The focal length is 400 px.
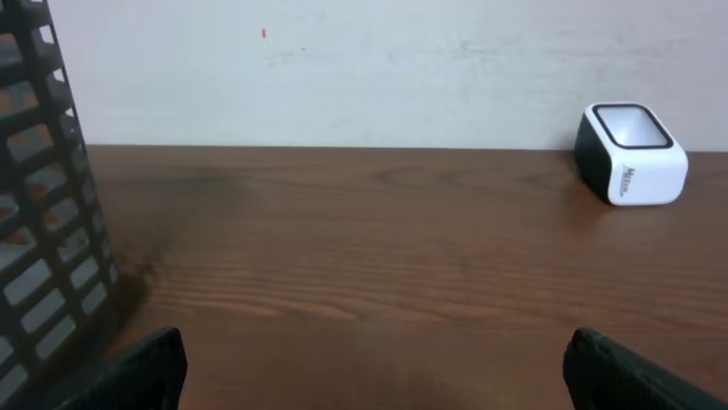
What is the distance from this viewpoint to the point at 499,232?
410mm

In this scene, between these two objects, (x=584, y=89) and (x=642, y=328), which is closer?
(x=642, y=328)

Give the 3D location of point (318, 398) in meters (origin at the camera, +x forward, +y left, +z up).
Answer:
(0.257, 0.029, -0.126)

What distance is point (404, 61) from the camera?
52.7 cm

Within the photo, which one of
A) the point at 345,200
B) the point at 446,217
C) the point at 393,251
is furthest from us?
the point at 345,200

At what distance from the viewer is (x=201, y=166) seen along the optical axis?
1.826 feet

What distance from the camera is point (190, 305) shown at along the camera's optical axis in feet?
1.08

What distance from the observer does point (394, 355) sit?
284 mm

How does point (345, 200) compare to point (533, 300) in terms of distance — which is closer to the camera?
point (533, 300)

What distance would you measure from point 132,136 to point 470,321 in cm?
56.0

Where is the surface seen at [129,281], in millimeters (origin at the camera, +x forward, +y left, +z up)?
(357, 210, -68)

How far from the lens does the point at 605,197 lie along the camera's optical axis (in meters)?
0.45

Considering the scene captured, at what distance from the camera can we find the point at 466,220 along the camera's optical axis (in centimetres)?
43.1

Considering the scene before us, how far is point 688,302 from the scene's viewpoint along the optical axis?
12.60 inches

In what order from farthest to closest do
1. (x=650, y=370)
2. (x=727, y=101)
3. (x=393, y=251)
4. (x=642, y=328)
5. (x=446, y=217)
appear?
1. (x=727, y=101)
2. (x=446, y=217)
3. (x=393, y=251)
4. (x=642, y=328)
5. (x=650, y=370)

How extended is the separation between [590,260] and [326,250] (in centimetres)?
25.4

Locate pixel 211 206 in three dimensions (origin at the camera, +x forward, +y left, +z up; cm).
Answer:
(46.6, 17.8, -0.2)

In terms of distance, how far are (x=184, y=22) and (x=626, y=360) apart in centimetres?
59.1

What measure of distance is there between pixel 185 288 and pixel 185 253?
55 mm

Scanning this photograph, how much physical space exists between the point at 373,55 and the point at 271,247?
0.29m

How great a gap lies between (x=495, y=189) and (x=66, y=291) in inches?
16.92

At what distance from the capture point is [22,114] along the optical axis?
0.21 m

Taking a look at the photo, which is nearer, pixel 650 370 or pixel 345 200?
pixel 650 370
